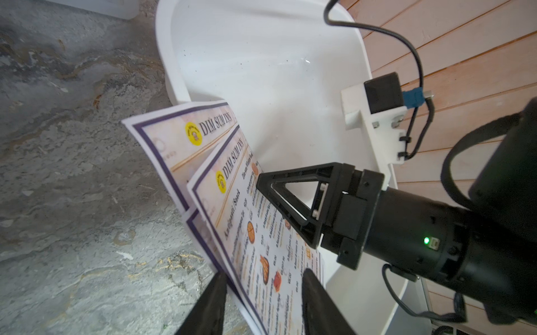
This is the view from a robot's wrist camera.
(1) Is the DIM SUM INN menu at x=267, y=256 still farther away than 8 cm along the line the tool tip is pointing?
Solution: no
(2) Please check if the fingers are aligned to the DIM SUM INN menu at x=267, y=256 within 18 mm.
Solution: no
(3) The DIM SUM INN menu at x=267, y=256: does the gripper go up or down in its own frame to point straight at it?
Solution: down
